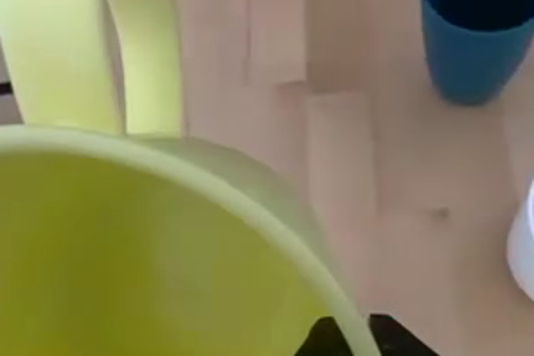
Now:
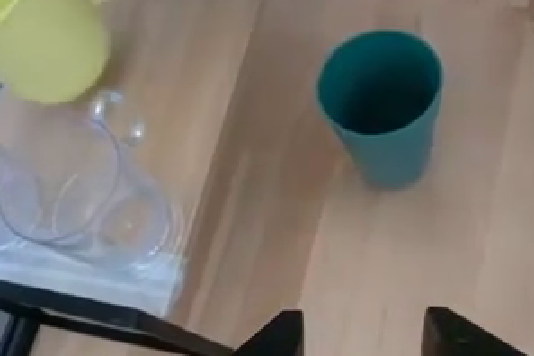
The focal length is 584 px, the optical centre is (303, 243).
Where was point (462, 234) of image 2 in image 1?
out of view
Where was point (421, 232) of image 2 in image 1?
out of view
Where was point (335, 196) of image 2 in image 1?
out of view
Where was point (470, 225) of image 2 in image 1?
out of view
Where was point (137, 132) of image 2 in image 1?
out of view
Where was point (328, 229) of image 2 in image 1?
out of view
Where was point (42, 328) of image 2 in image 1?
out of view
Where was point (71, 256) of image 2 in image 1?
out of view
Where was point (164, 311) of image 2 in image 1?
out of view
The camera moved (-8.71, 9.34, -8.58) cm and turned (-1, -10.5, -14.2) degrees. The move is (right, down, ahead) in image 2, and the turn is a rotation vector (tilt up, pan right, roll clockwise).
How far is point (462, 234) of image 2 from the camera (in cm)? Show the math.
Match in image 1: out of view, so can't triangulate
Depth by eye ≈ 47.2 cm
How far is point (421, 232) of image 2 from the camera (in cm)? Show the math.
Match in image 1: out of view, so can't triangulate
Depth by eye ≈ 48.1 cm
